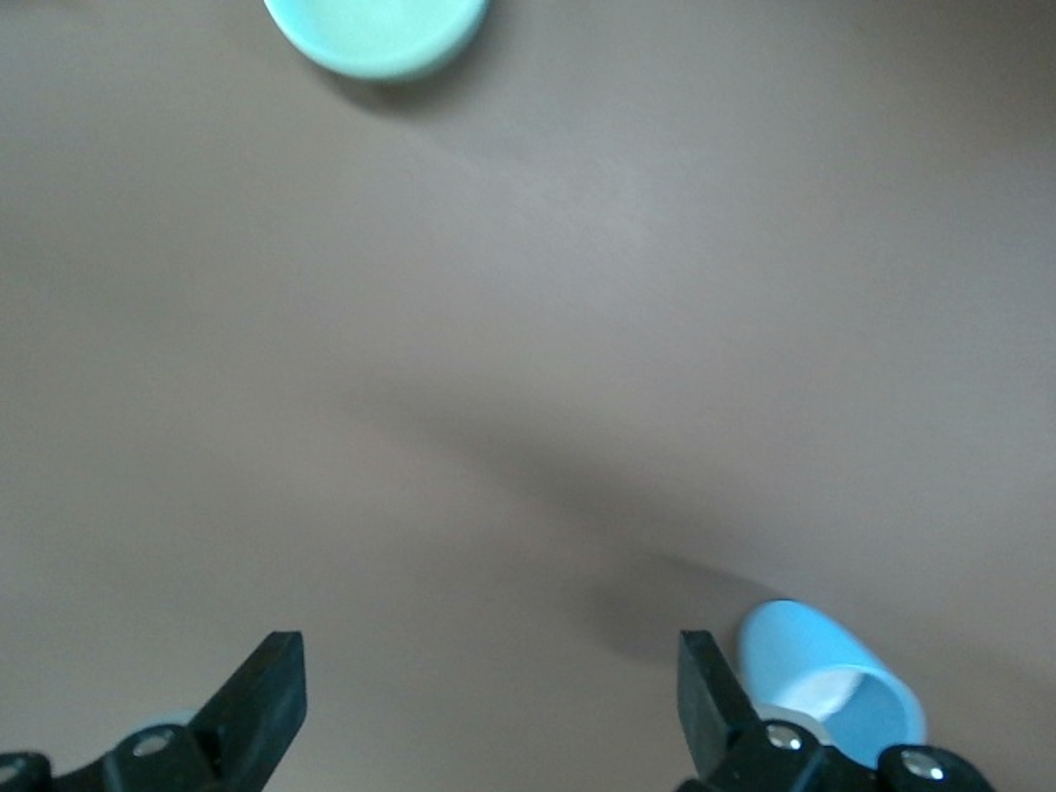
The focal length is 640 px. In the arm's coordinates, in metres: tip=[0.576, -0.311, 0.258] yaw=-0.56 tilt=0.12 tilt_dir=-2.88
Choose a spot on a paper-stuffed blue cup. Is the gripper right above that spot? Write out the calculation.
Paper-stuffed blue cup: at (804, 664)
Where the gripper would land: (549, 426)
Offset right in the picture ~ 0.142 m
Offset up in the picture ~ -0.114 m
Picture right, in the arm's axes = (cos(yaw), sin(yaw)) = (cos(-0.56), sin(-0.56)) = (0.847, -0.531)
Picture up, in the arm's axes = (-sin(yaw), cos(yaw)) = (0.531, 0.847)
Move = offset right * picture right + offset up * picture up = 0.142 * (0.847, -0.531) + (-0.114) * (0.531, 0.847) = (0.060, -0.172) m
Goal = tip + move = (0.576, -0.311) + (0.060, -0.172) = (0.636, -0.483) m
Length of the move = sqrt(0.060**2 + (-0.172)**2) = 0.182 m
Lined up (within 0.02 m)? 0.182 >= 0.02, so no
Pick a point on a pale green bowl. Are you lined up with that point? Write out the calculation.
Pale green bowl: at (368, 40)
Where the gripper would land: (549, 426)
Offset right in the picture ~ -0.108 m
Offset up in the picture ~ 0.244 m
Picture right, in the arm's axes = (cos(yaw), sin(yaw)) = (cos(-0.56), sin(-0.56)) = (0.847, -0.531)
Picture up, in the arm's axes = (-sin(yaw), cos(yaw)) = (0.531, 0.847)
Move = offset right * picture right + offset up * picture up = -0.108 * (0.847, -0.531) + 0.244 * (0.531, 0.847) = (0.038, 0.264) m
Goal = tip + move = (0.576, -0.311) + (0.038, 0.264) = (0.614, -0.047) m
Length of the move = sqrt(0.038**2 + 0.264**2) = 0.267 m
Lined up (within 0.02 m)? 0.267 >= 0.02, so no
